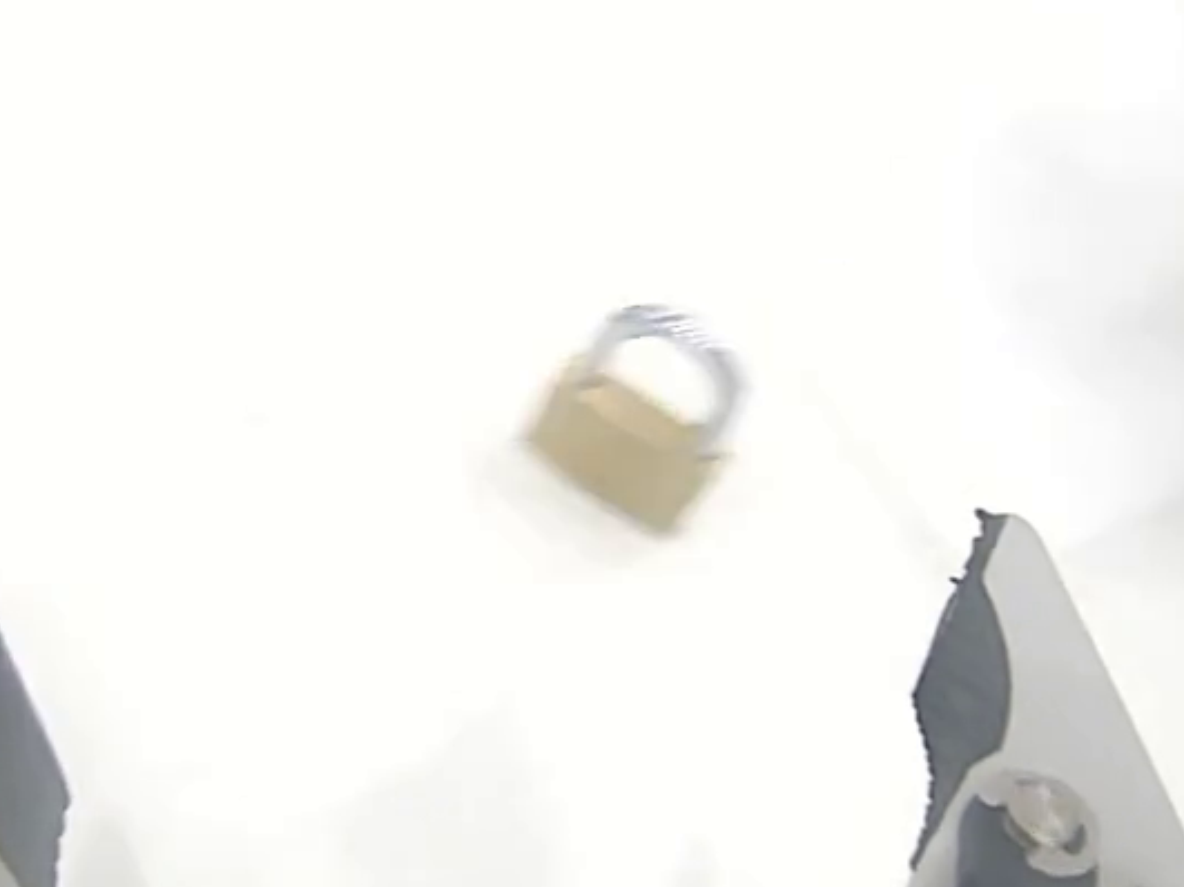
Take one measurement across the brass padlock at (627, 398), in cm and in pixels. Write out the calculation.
True span ≈ 4.2 cm
Endpoints: (569, 359), (721, 460)
Span in the image = sqrt((721 - 569)^2 + (460 - 359)^2) = 182 px
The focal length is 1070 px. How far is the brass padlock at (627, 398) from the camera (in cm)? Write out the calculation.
Depth = focal length * true span / span in the image = 1070 * 4.2 / 182 = 24.7 cm
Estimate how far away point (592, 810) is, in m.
0.230
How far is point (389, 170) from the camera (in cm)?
31.1
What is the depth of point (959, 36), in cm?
40.3
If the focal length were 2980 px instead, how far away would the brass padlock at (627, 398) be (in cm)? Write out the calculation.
Depth = focal length * true span / span in the image = 2980 * 4.2 / 182 = 68.8 cm
